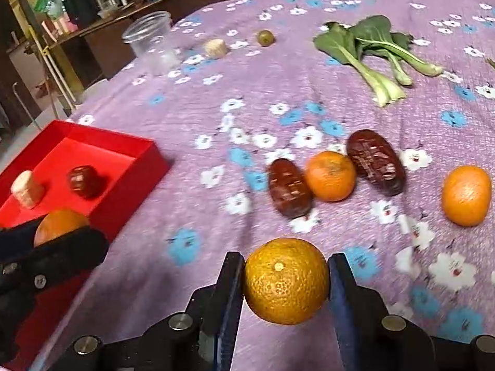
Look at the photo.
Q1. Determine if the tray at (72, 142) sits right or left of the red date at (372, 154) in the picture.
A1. left

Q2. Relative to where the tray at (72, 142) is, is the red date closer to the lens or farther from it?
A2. closer

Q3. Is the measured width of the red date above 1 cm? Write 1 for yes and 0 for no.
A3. 1

